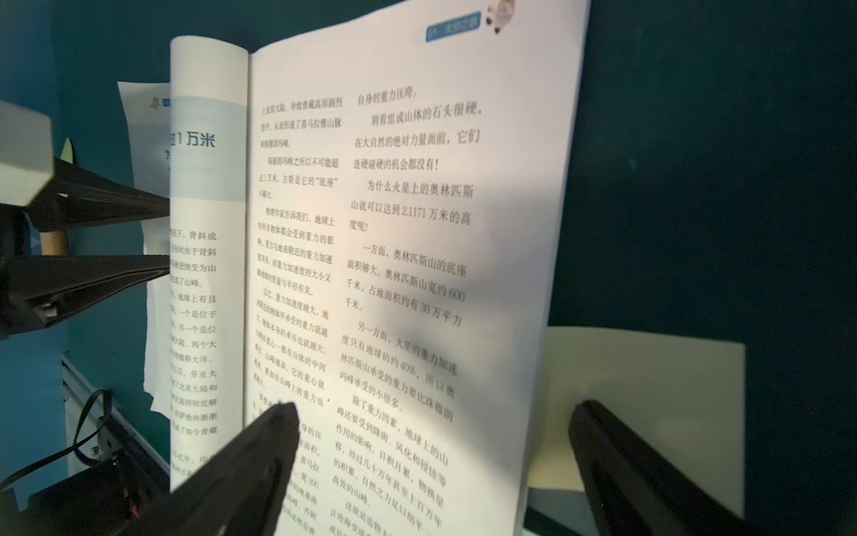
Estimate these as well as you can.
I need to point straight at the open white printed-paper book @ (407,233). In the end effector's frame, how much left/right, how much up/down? To center the open white printed-paper book @ (407,233) on the tool axis, the gripper moves 0.9 cm left and 4.1 cm up.
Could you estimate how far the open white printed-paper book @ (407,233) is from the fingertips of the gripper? Straight-line range from the fingertips to the open white printed-paper book @ (407,233): 6.7 cm.
